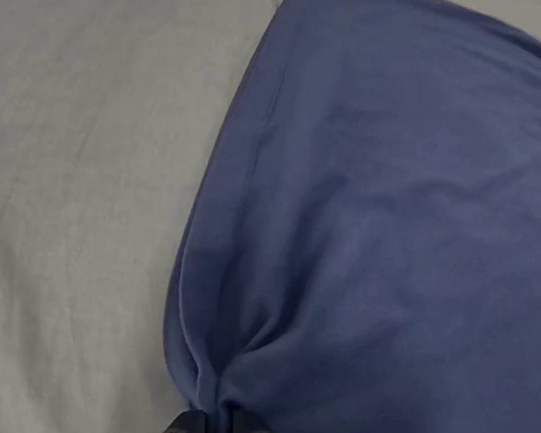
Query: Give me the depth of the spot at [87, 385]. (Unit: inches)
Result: I'd say 4.1 in.
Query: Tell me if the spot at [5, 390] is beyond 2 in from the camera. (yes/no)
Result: Yes.
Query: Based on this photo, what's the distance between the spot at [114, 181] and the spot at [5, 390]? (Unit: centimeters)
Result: Estimated: 10.7 cm.
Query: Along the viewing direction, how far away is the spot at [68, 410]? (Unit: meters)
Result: Roughly 0.099 m from the viewpoint.
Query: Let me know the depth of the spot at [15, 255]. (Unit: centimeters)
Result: It's about 13.4 cm away.
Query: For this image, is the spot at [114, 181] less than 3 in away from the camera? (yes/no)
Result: No.
